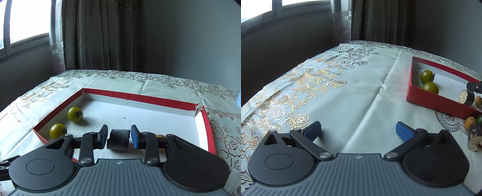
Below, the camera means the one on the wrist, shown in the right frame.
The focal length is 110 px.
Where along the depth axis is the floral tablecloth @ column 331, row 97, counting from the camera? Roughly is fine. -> 200 mm or so.
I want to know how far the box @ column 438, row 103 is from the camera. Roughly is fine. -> I'd estimate 164 mm.
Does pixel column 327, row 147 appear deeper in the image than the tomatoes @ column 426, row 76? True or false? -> False
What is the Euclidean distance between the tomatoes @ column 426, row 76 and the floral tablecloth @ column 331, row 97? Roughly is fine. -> I get 206 mm.
